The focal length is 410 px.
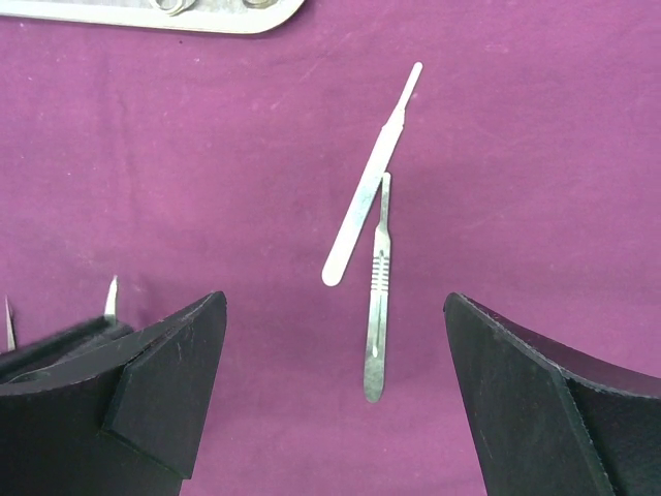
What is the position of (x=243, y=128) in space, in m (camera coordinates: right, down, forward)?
(-0.052, -0.068, 0.219)

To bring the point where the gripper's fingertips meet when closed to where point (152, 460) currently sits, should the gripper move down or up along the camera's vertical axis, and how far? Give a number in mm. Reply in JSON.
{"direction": "down", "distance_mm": 29}

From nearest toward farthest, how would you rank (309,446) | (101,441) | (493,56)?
(101,441)
(493,56)
(309,446)

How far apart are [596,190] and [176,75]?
223 millimetres

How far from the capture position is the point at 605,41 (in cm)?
17.8

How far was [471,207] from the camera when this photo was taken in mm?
206

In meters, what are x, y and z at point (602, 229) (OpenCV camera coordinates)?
(0.129, -0.012, 0.196)

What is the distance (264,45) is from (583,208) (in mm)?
178

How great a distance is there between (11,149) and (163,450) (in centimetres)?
24.8

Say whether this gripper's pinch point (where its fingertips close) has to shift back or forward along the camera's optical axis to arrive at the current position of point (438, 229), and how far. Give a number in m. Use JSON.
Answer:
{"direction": "forward", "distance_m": 0.062}

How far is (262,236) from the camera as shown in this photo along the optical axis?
232 millimetres

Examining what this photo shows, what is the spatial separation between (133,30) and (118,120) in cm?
4.9

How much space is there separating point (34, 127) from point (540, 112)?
11.18 inches

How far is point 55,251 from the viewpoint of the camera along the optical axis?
0.262 metres

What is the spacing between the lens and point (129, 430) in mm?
82

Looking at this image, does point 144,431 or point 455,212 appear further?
point 455,212

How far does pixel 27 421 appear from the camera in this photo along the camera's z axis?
55 millimetres

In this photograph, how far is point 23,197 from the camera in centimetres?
25.6

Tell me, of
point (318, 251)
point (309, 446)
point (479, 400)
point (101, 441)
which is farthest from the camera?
point (309, 446)

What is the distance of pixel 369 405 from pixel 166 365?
6.77 inches

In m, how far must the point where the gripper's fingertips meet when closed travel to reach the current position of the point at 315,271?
0.083

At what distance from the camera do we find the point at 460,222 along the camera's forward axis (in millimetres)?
209

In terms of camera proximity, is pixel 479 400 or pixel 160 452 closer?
pixel 160 452

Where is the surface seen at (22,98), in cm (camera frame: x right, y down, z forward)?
(-18.9, -9.3, 24.0)

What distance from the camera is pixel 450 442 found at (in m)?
0.241

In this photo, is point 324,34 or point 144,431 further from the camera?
point 324,34

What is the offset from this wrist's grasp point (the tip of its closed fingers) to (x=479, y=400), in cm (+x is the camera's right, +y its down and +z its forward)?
(4.2, 2.4, -3.4)
